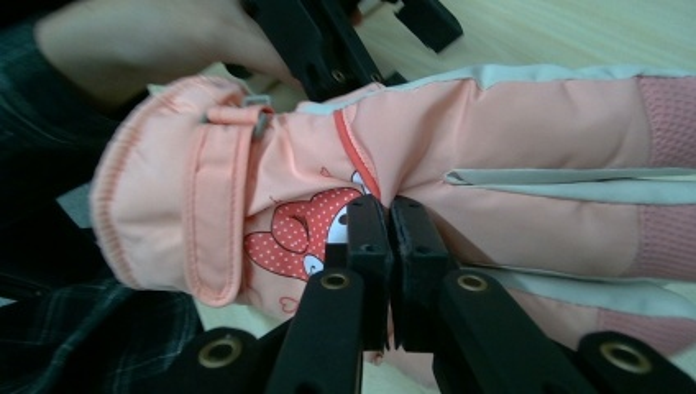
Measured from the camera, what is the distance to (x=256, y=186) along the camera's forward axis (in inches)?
4.83

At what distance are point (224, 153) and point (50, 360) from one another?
0.837ft

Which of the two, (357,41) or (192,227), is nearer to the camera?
(192,227)

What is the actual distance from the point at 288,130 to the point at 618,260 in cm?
10.9

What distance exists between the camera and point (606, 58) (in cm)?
21.2

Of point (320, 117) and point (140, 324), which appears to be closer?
point (320, 117)

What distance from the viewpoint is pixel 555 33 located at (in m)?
0.233

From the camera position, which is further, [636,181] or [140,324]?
[140,324]

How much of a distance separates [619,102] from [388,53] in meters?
0.213

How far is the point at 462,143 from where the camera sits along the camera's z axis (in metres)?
0.102

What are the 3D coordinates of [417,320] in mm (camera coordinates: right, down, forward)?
(15, 27, 77)

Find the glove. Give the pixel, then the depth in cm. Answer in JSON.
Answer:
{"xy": [493, 148], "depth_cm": 9.7}

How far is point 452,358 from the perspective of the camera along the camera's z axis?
2.52 inches

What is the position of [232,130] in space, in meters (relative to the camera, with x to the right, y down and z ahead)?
(-0.045, -0.026, 0.139)

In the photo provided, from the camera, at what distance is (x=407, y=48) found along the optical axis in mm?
274

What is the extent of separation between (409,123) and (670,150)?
0.209 feet

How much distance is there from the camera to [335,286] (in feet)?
0.232

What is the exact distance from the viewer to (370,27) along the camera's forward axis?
0.301m
